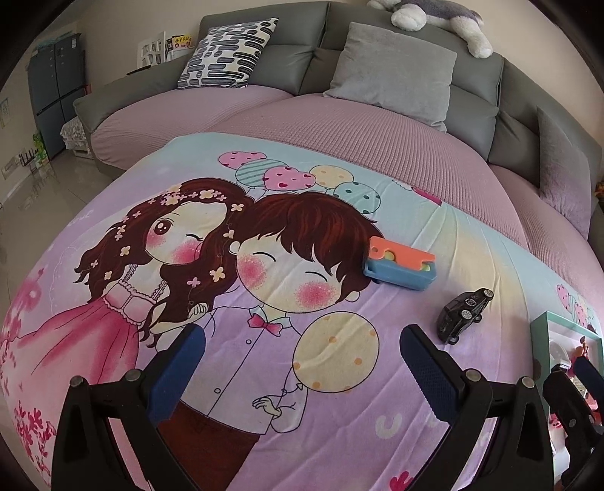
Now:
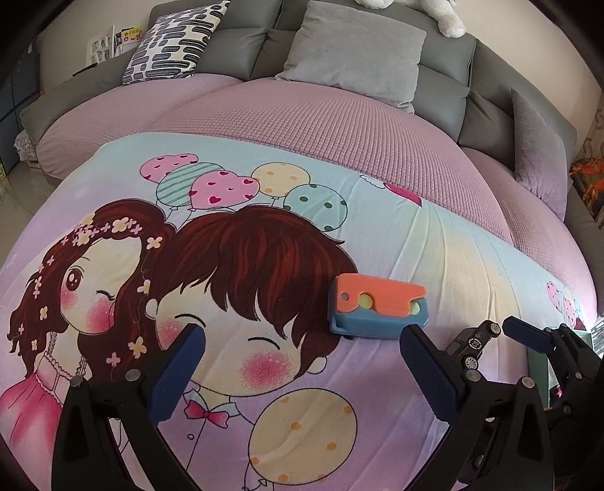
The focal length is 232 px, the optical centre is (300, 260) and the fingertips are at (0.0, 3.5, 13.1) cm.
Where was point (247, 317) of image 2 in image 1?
[305, 259]
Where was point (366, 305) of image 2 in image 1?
[389, 258]
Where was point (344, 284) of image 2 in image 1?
[374, 242]
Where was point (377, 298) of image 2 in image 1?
[398, 255]
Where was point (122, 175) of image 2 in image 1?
[201, 161]
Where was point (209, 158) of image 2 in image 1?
[275, 157]
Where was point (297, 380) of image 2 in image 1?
[337, 304]
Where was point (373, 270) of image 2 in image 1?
[397, 243]
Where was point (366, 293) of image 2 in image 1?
[390, 251]
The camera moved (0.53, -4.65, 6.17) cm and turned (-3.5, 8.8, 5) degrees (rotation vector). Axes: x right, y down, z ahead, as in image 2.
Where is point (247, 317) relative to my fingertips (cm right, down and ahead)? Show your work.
Match in image 1: (305, 259)
Lens distortion: small
Without the rotation = (305, 259) rotated by (3.5, -8.8, -5) degrees = (268, 246)
Shift in y = 246 − 317 = -71 px
Pixels from centre = 246 − 260 = -14 px
Depth = (focal length × move down − pixels from centre × move ahead) / shift = (232 × (-4.65) − (-14) × 6.17) / (-71) = (-1078.8 − (-86.38)) / (-71) = -992.42 / (-71) = 14.0 cm
Right of the camera ≈ -3.4 cm
Down from the camera ≈ 3.6 cm
From the fingertips = (right, down, depth) − fingertips = (-3.4, 3.6, 14.0) − (0.0, 3.5, 13.1) = (-3.4, 0.1, 0.9) cm
Between the fingers? maybe
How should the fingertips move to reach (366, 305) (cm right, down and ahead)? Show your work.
Match in image 1: (389, 258)
Lens distortion: small
Without the rotation = (389, 258) rotated by (3.5, -8.8, -5) degrees = (349, 238)
Shift in y = 238 − 305 = -67 px
Pixels from centre = 238 − 260 = -22 px
Depth = (focal length × move down − pixels from centre × move ahead) / shift = (232 × (-4.65) − (-22) × 6.17) / (-67) = (-1078.8 − (-135.74)) / (-67) = -943.06 / (-67) = 14.1 cm
Right of the camera ≈ 4.1 cm
Down from the camera ≈ 2.9 cm
From the fingertips = (right, down, depth) − fingertips = (4.1, 2.9, 14.1) − (0.0, 3.5, 13.1) = (4.1, -0.6, 1.0) cm
Between the fingers? maybe
